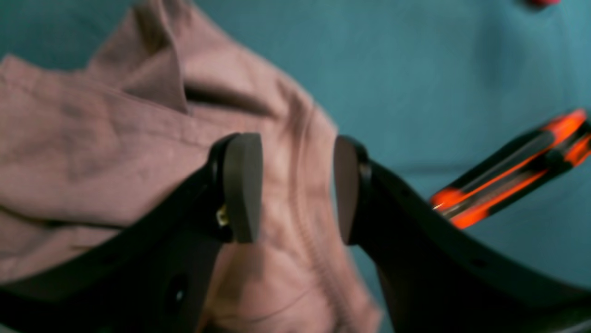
- What is the depth value of the point at x=282, y=256?
- roughly 170 millimeters
- Tell me how far into the scene the point at x=229, y=64 sits, measured from the camera.
- roughly 164 millimeters
- The point at x=185, y=223 vs the point at x=286, y=241: is the first one farther from the camera? True or false?
- false
- Give me the range from the camera to the point at x=43, y=124.
- roughly 153 millimeters
- How far does the camera sit from the point at x=345, y=121?
- roughly 180 millimeters
- Estimate the camera's range to the point at x=471, y=103.
- roughly 188 millimeters
- What's the as-the-crow-flies distance from the point at x=282, y=256 to the point at x=229, y=64?
- roughly 132 millimeters
